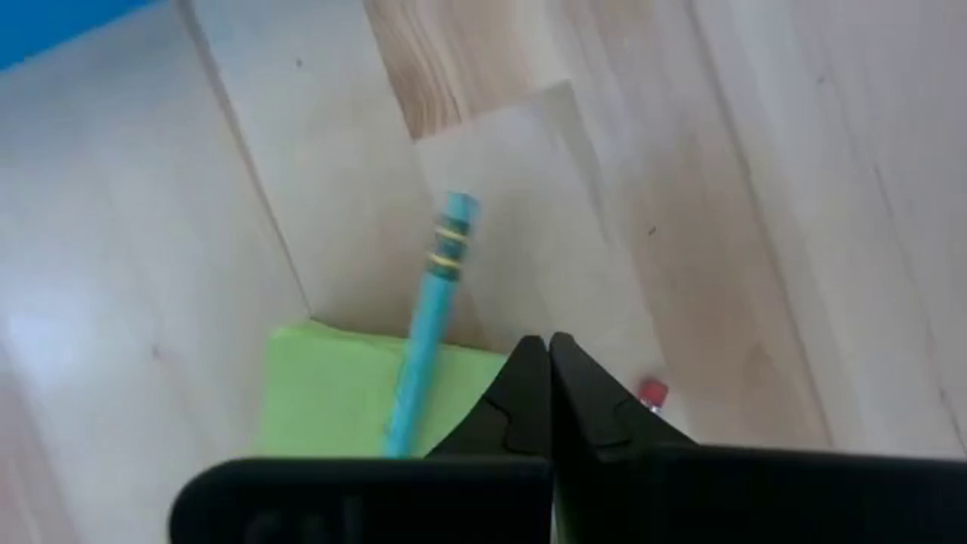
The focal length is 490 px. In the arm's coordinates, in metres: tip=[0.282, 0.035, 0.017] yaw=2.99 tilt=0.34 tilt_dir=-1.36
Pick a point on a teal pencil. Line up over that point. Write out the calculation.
Teal pencil: at (431, 295)
Spot straight below the gripper: (533, 340)
Offset right in the image ≈ -0.026 m
Offset up in the image ≈ 0.012 m
Image right, in the arm's axes = (cos(yaw), sin(yaw)) = (cos(2.99), sin(2.99)) = (-0.989, 0.151)
Image up, in the arm's axes = (-sin(yaw), cos(yaw)) = (-0.151, -0.989)
Move = offset right · image right + offset up · image up = -0.026 · (-0.989, 0.151) + 0.012 · (-0.151, -0.989) = (0.024, -0.016) m
New position = tip + move = (0.282, 0.035) + (0.024, -0.016) = (0.306, 0.019) m
Distance to move = √(0.024² + (-0.016)²) = 0.029 m
Already lined up (within 0.02 m)? 0.029 ≥ 0.02, so no
